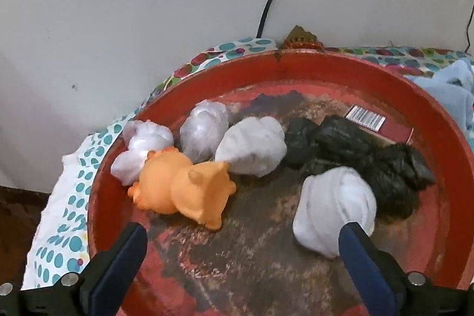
Seen from the camera, the barcode at x=363, y=117 lies at a depth of 204mm.
The distance separating the round red tray at x=238, y=309 and the orange toy at x=202, y=187 is roughly 85mm.
The orange toy at x=202, y=187 is approximately 43mm in width.
